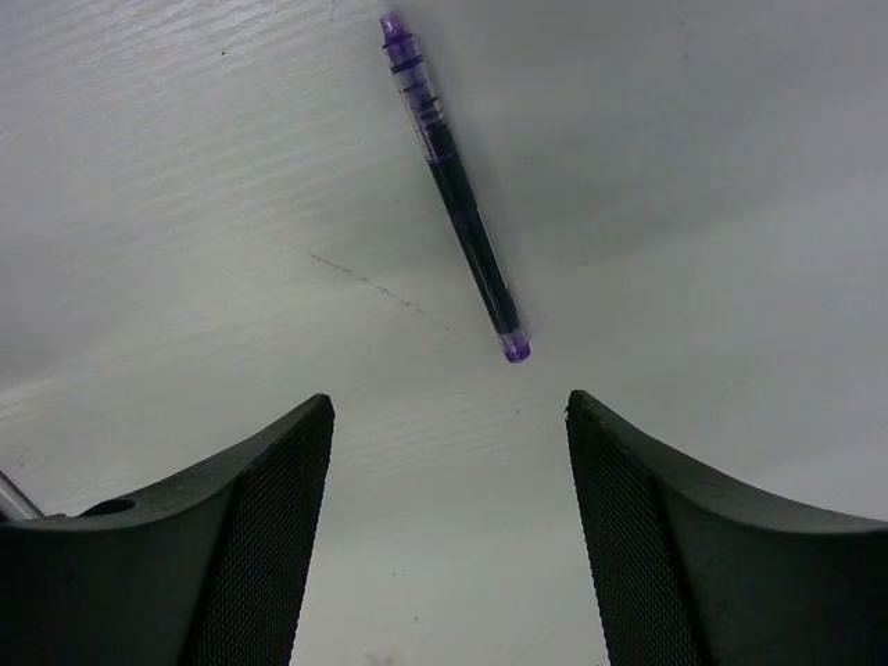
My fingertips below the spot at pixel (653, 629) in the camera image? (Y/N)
N
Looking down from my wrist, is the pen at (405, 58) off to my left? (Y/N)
Y
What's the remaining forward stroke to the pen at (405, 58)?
Approx. 73 millimetres
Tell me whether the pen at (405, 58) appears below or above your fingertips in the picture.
Above
